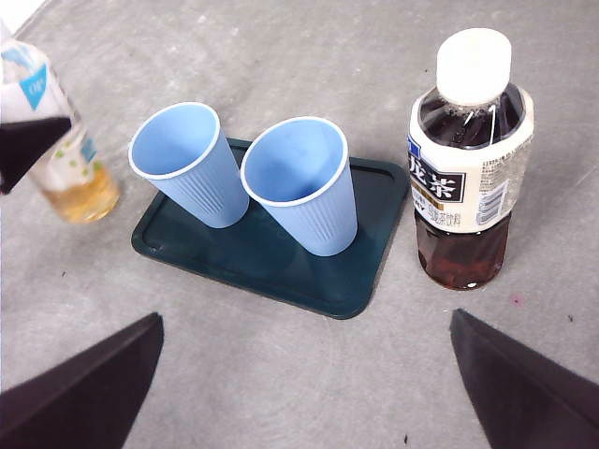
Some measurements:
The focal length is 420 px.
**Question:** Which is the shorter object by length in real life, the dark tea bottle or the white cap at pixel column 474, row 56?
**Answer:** white cap

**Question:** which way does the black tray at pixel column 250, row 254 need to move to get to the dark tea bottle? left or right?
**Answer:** right

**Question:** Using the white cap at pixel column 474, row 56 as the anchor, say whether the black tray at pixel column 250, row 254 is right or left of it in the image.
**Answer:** left

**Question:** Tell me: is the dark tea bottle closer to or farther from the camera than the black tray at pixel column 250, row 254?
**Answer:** closer

